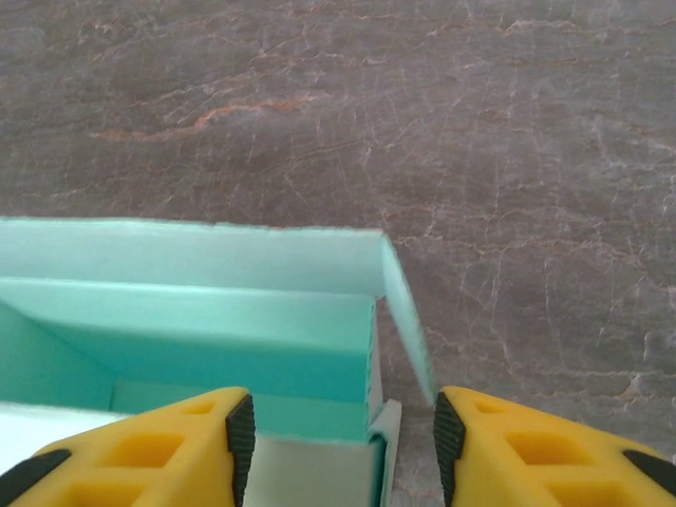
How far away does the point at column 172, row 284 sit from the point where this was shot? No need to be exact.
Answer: 13 centimetres or so.
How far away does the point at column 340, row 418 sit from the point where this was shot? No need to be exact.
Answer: 19 centimetres or so.
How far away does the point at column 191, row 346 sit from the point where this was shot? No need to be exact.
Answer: 17 centimetres or so.
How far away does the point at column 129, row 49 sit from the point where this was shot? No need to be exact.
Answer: 34 centimetres or so.
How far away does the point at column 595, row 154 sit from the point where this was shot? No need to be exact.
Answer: 22 centimetres or so.
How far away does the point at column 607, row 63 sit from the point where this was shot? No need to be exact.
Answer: 24 centimetres or so.
